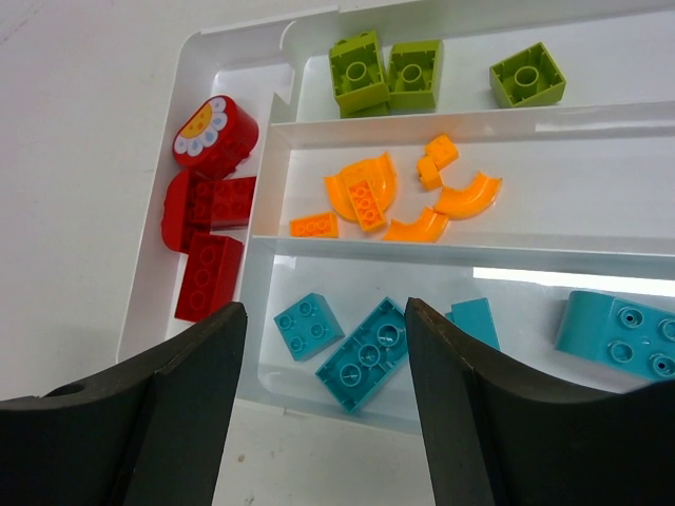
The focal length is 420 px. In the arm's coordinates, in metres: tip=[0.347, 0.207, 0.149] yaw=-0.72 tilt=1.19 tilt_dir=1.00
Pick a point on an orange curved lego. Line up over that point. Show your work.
Orange curved lego: pixel (460, 205)
Spot straight below the gripper: (394, 336)
Gap right in the image ~ 0.043 m
Gap up in the image ~ 0.078 m
Image right, in the arm's axes = (cos(yaw), sin(yaw)) = (cos(-0.72), sin(-0.72)) = (0.752, -0.659)
Image up, in the arm's axes = (-sin(yaw), cos(yaw)) = (0.659, 0.752)
Move = gap right * image right + gap up * image up = 0.043 * (0.752, -0.659) + 0.078 * (0.659, 0.752) = (0.084, 0.030) m
Goal = tip + move = (0.347, 0.207) + (0.084, 0.030) = (0.431, 0.237) m
Length of the move = sqrt(0.084**2 + 0.030**2) = 0.089 m
Lined up before moving (within 0.02 m)? 0.089 >= 0.02, so no
